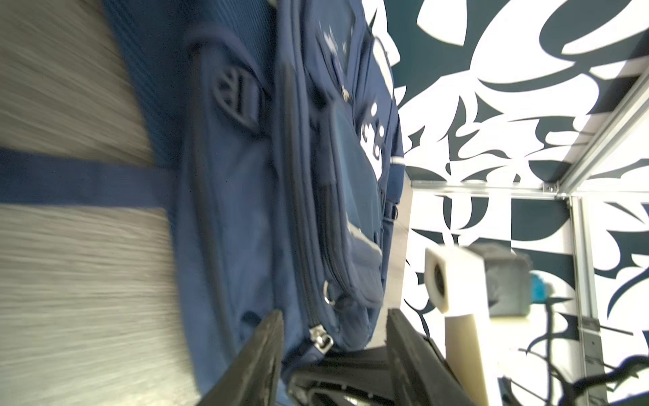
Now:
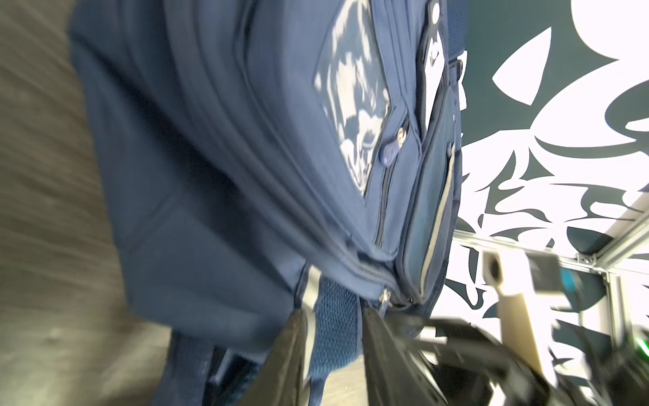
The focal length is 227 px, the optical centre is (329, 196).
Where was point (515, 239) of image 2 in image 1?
[484, 179]
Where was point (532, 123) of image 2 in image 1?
[471, 63]
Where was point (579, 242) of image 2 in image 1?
[542, 173]
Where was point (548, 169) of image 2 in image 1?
[497, 108]
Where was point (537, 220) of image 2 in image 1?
[499, 159]
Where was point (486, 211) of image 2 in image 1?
[450, 159]
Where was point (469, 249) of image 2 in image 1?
[442, 197]
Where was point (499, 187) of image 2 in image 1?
[456, 134]
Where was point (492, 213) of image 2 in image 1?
[457, 160]
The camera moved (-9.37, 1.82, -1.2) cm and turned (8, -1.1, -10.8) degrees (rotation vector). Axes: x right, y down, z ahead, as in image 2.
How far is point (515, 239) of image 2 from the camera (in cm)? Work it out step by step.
Same point in image 1: (484, 179)
Lens distortion: small
Corrected for the turn = (484, 179) rotated by (-8, 1.1, 10.8) degrees = (489, 241)
Parallax in x = 489 - 515 = -26 px
Pixels from centre = 489 - 329 = 160 px
Depth = (focal length × move right - pixels from centre × move ahead) / parallax = (227 × (-9.37) - 160 × (-1.2)) / (-26) = (-2126.99 - (-192)) / (-26) = -1934.99 / (-26) = 74.4 cm
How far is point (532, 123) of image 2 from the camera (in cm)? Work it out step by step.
Same point in image 1: (471, 63)
Lens distortion: small, but non-square pixels can throw off triangulation
Estimated depth ≈ 41.3 cm
